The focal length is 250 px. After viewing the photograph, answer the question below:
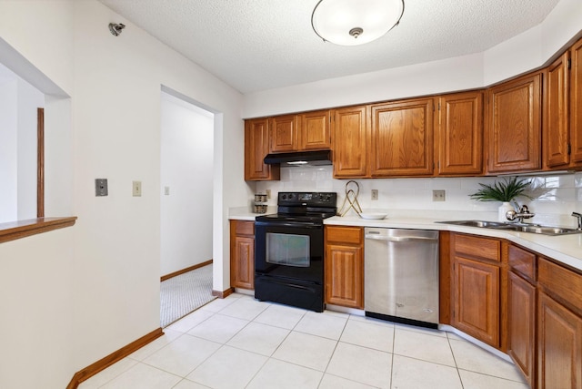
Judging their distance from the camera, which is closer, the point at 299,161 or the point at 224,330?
the point at 224,330

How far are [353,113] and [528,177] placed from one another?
5.46ft

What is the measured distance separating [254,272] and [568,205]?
9.33 feet

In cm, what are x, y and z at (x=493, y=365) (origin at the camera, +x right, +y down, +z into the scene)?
(136, 115, 170)

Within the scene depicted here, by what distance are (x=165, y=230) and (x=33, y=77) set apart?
2506mm

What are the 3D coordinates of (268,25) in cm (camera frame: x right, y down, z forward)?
(-17, -126, 188)

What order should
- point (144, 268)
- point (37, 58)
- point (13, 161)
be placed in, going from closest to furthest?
1. point (37, 58)
2. point (144, 268)
3. point (13, 161)

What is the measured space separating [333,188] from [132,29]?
7.73 ft

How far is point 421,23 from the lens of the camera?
72.2 inches

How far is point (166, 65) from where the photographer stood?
7.09ft

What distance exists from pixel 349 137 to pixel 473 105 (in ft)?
3.67

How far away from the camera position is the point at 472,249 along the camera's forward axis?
1921mm

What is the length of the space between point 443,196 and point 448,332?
4.13 ft

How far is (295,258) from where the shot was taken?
2.61m

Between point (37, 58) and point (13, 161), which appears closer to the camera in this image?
point (37, 58)

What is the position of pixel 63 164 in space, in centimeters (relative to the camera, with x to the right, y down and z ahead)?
(-137, -18, 152)

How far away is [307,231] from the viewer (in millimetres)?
2535

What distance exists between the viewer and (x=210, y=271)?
384cm

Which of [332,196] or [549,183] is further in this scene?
[332,196]

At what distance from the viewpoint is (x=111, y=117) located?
173 centimetres

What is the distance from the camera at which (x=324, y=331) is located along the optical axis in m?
2.15

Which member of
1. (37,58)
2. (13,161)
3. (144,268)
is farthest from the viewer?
(13,161)

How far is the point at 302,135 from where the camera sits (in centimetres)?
294
